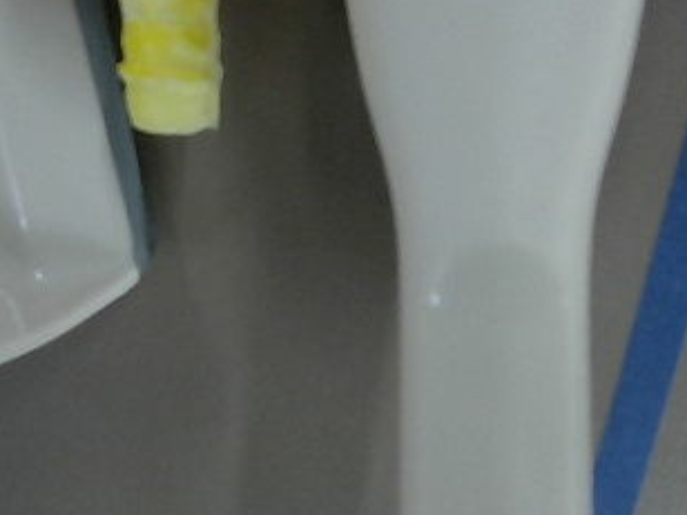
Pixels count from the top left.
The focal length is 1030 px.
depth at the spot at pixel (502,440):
12.3 cm
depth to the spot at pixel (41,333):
20.4 cm
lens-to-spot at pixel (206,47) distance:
15.5 cm
